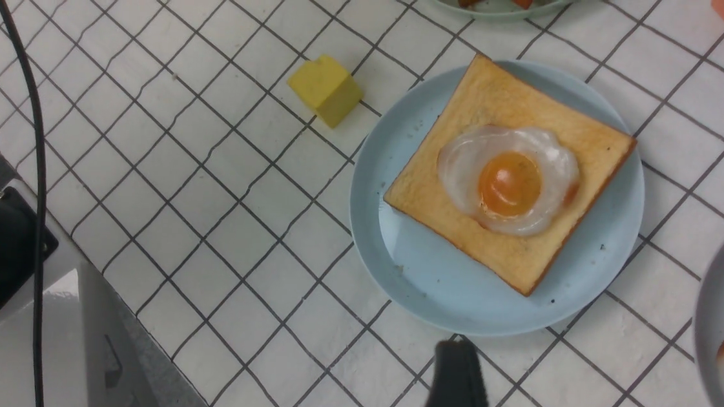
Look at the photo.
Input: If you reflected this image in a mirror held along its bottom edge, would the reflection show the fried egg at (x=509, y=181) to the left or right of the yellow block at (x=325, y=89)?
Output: Right
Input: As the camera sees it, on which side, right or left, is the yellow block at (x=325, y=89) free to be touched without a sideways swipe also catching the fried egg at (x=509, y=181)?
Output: Left
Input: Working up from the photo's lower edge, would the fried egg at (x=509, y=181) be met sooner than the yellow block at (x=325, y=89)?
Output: Yes
